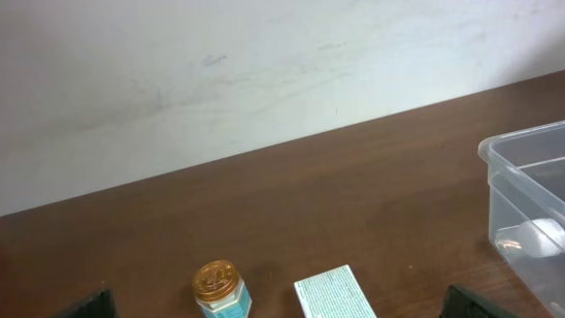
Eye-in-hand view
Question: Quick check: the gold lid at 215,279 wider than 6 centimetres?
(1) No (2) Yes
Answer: (1) No

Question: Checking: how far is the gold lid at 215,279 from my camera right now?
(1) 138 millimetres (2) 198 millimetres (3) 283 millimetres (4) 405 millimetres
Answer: (3) 283 millimetres

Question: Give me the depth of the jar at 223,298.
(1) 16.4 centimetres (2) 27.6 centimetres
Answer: (2) 27.6 centimetres

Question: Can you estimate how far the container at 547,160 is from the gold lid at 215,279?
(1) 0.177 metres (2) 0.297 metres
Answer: (2) 0.297 metres

